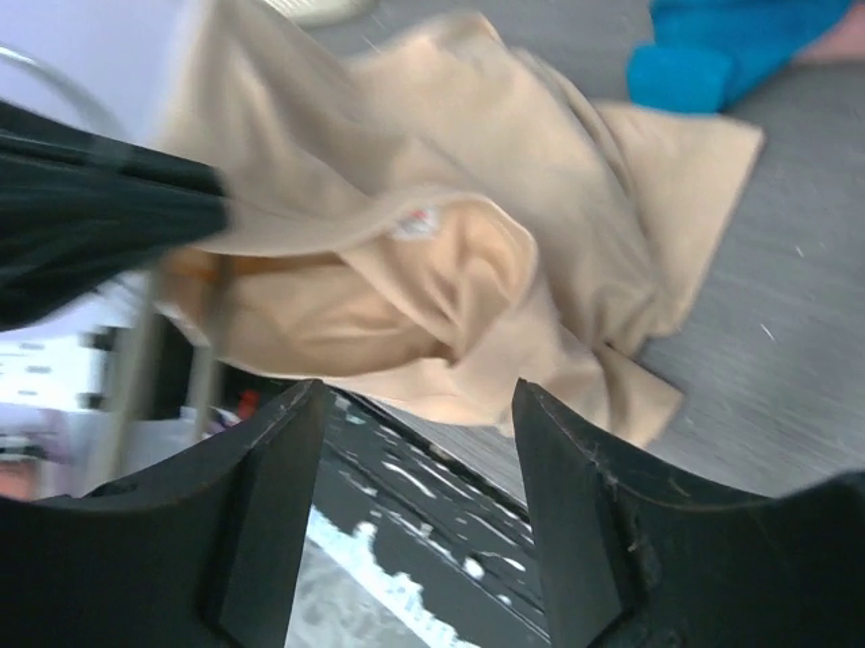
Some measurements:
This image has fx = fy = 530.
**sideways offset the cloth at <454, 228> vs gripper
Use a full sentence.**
With respect to the gripper tips, the lateral displacement of the cloth at <454, 228> is 1.8 cm to the right.

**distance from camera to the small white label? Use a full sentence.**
The estimated depth of the small white label from the camera is 28.5 cm.

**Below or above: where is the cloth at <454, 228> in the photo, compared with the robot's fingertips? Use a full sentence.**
The cloth at <454, 228> appears above the robot's fingertips in the photo.

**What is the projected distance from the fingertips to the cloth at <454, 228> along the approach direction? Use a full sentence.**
Ignoring sideways offset, the cloth at <454, 228> is ahead of the fingertips along the approach axis by 13.9 cm.

